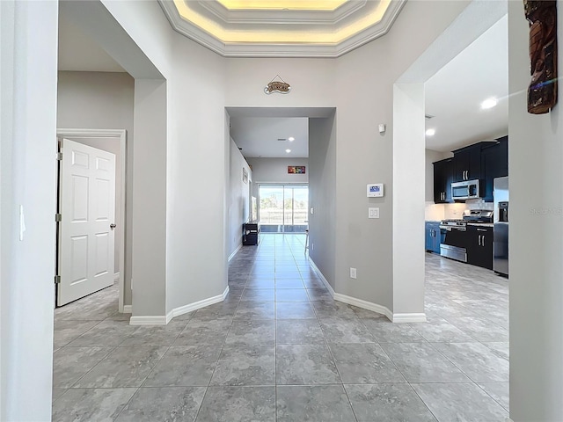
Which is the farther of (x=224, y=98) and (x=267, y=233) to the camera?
(x=267, y=233)

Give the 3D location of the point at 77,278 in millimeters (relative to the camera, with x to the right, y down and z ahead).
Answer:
(-2665, 881, 3189)

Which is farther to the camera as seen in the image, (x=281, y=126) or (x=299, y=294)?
(x=281, y=126)

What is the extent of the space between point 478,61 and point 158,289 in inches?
180

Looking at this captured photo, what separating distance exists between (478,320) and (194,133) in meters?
3.78

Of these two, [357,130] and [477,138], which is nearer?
[357,130]

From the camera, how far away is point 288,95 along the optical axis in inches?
121

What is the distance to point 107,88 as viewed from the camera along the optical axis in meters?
2.80

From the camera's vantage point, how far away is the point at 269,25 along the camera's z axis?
296cm

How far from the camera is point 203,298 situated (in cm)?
294

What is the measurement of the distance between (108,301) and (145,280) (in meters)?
1.12

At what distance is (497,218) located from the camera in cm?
449

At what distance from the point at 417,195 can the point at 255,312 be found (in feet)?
7.19

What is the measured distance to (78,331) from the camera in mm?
2363

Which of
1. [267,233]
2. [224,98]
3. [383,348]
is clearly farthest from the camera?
[267,233]

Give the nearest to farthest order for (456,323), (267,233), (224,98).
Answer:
(456,323) < (224,98) < (267,233)

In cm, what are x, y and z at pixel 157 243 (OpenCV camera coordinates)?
(-127, 33, 249)

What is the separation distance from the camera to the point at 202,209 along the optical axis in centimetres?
292

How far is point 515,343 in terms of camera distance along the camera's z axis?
1.20 metres

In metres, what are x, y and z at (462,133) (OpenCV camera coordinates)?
(3.99, -1.72, 5.38)

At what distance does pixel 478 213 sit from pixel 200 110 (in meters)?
6.39

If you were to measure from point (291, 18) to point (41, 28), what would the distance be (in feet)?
8.86

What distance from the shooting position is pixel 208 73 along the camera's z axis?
2934 mm
